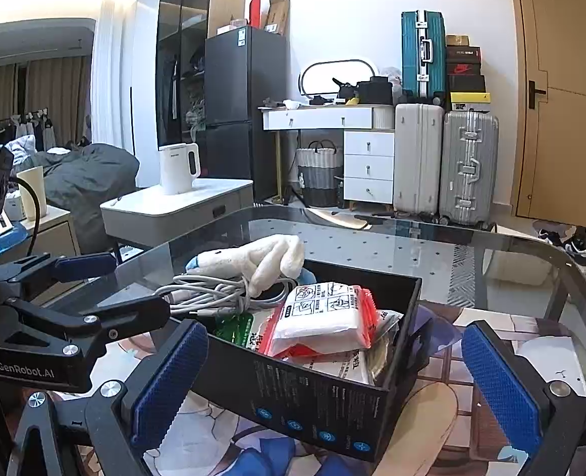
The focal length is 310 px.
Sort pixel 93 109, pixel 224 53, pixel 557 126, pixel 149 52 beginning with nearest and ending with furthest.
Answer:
pixel 557 126
pixel 224 53
pixel 149 52
pixel 93 109

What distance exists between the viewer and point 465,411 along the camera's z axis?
0.172 m

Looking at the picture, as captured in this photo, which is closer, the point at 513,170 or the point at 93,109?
the point at 513,170

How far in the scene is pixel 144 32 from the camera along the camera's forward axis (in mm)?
2516

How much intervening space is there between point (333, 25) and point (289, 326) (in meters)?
2.630

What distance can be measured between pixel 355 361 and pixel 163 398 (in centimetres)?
11.7

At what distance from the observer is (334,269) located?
25.3cm

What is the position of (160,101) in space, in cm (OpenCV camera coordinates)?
(-137.7, -135.9, 271.8)

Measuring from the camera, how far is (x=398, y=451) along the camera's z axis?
0.154 metres

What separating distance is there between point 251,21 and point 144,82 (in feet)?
4.372

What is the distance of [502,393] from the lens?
0.216 feet

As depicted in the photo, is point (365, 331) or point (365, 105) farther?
point (365, 105)

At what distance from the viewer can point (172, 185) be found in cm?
134.2

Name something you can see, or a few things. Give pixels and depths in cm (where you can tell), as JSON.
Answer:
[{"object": "white plush toy", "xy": [265, 258], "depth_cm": 20.7}, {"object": "coiled white cable", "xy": [214, 291]}, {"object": "red-edged white packet", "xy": [326, 316], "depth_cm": 16.4}, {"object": "black box", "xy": [321, 396], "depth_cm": 14.3}]

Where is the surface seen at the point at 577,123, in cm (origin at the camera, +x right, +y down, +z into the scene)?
(200.8, -85.1, 140.1)

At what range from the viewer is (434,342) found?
251mm

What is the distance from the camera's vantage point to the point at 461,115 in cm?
151.4

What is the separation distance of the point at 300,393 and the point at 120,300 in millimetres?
319
